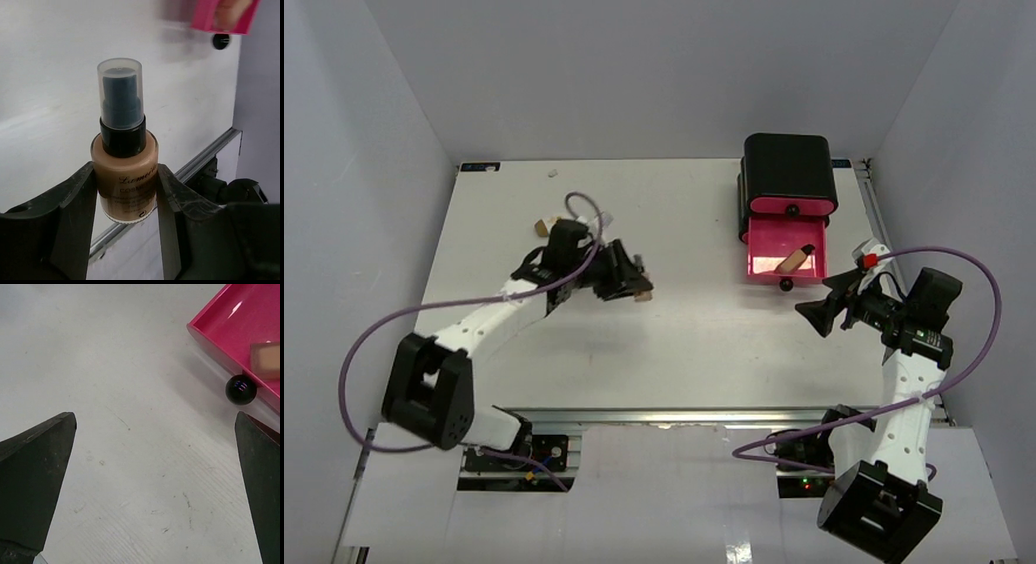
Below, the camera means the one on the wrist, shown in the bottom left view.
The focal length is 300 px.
Query: Estimate the distance from the camera to the pink drawer near (212, 331).
Result: 0.330 m, roughly.
Query: What's the sideways correction so the jaws line up with the pink drawer near (212, 331)?
Result: It comes to 0.056 m right.
